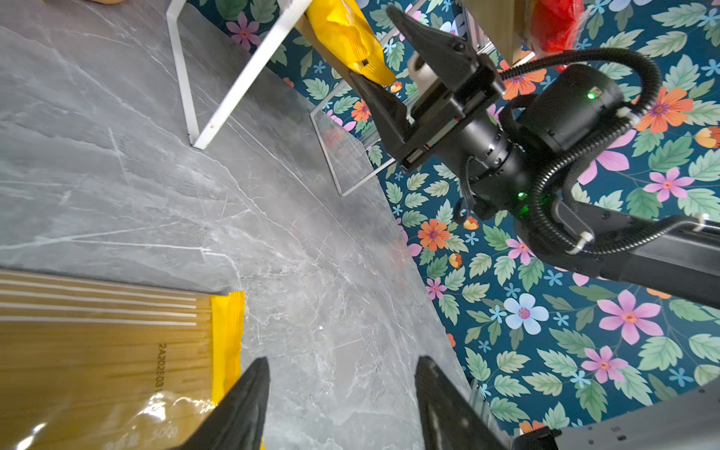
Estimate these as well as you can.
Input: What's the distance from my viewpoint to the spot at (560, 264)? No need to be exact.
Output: 240 mm
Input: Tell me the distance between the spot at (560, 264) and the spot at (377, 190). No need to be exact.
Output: 512 mm
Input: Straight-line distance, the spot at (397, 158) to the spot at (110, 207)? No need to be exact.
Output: 234 mm
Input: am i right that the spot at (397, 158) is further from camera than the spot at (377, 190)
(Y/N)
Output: N
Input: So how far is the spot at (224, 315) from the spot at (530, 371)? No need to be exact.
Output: 704 mm
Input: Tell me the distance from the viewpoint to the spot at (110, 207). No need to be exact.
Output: 178 mm
